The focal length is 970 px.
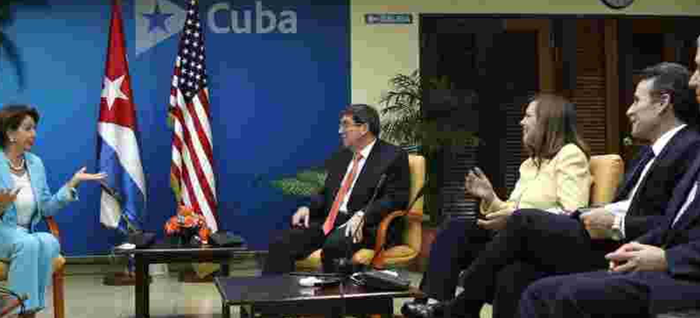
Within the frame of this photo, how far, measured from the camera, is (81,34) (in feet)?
24.6

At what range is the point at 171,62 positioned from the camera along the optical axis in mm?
7604

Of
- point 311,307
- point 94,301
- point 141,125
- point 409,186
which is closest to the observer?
point 311,307

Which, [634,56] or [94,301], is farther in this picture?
[634,56]

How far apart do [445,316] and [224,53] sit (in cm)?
444

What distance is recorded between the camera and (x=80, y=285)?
709cm

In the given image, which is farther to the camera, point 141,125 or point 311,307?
point 141,125

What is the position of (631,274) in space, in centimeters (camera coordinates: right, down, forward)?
(79, 32, 272)

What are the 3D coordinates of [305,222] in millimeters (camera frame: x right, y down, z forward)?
(-238, 340, 5237)

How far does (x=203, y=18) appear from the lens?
7.64 meters

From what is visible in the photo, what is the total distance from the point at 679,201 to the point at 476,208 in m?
5.18

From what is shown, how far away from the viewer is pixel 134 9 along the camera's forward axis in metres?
7.57

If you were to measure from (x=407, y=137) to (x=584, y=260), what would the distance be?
4033mm

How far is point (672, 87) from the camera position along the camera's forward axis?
135 inches

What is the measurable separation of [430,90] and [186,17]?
79.2 inches

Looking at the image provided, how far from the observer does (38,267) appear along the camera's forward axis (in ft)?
15.9

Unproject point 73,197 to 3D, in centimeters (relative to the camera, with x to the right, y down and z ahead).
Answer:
(-148, 21, 520)

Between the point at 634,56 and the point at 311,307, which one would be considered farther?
the point at 634,56

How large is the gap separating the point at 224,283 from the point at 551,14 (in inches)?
207

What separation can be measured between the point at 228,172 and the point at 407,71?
65.1 inches

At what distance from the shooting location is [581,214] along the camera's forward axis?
344cm

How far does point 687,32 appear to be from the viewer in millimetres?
8181

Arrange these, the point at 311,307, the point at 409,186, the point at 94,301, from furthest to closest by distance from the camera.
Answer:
the point at 94,301 > the point at 409,186 > the point at 311,307
